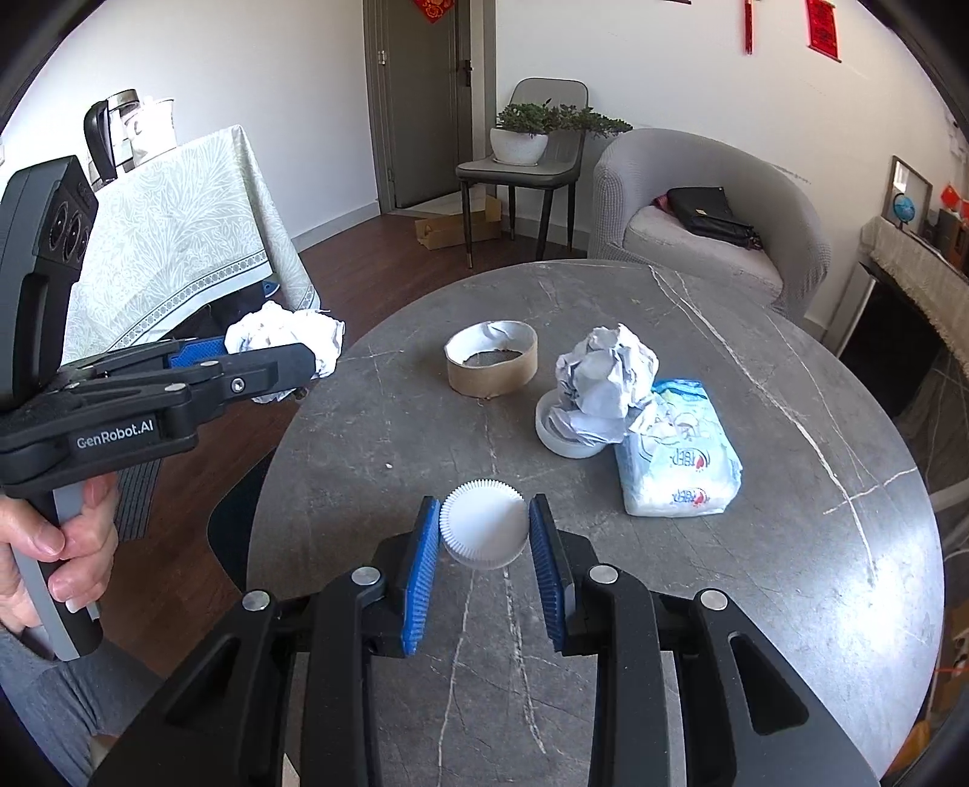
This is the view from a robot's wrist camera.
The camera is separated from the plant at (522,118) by 95.9 cm.
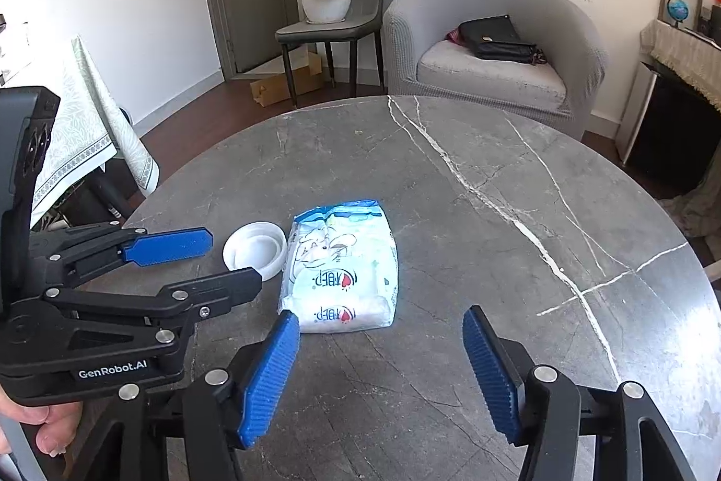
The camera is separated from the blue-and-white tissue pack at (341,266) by 15.4 cm.
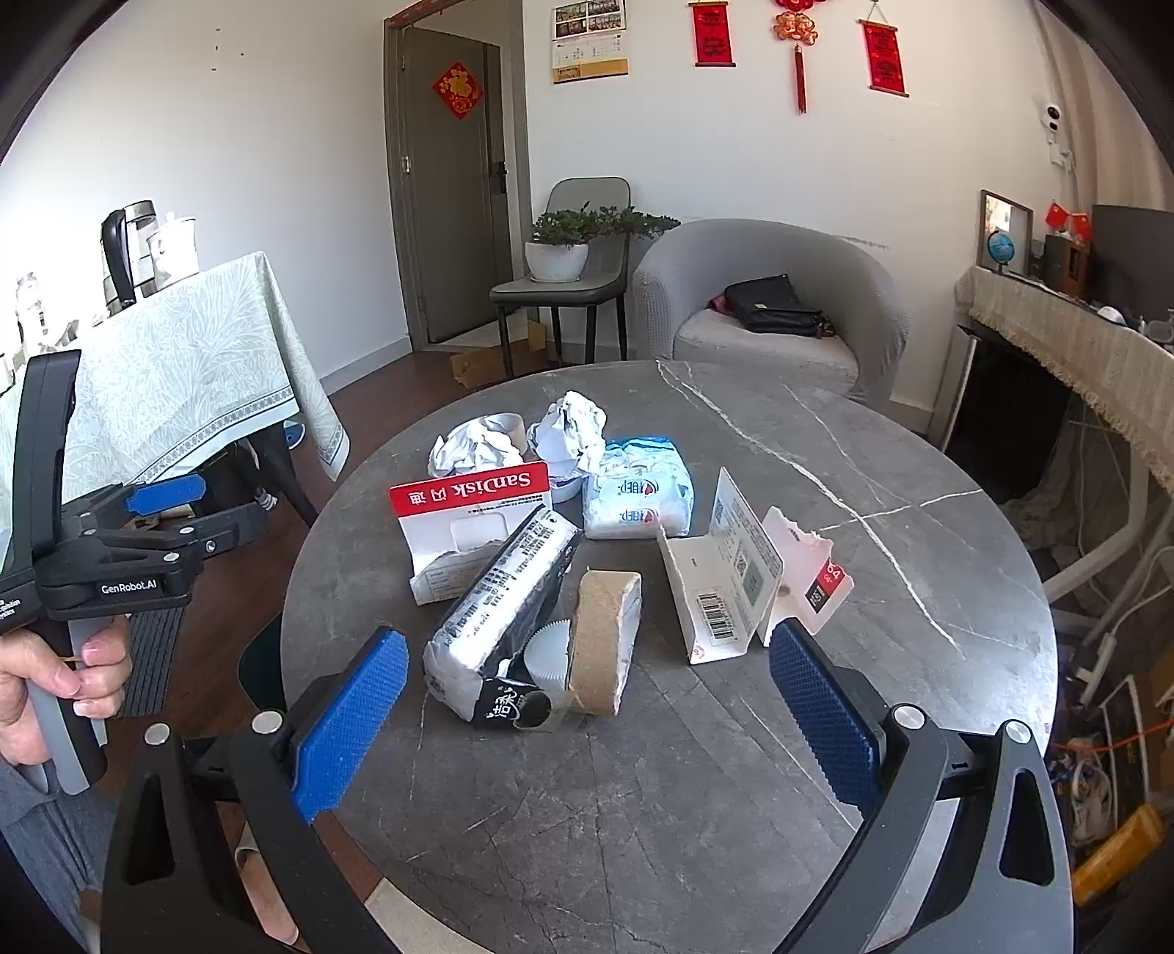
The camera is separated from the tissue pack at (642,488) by 23.8 cm.
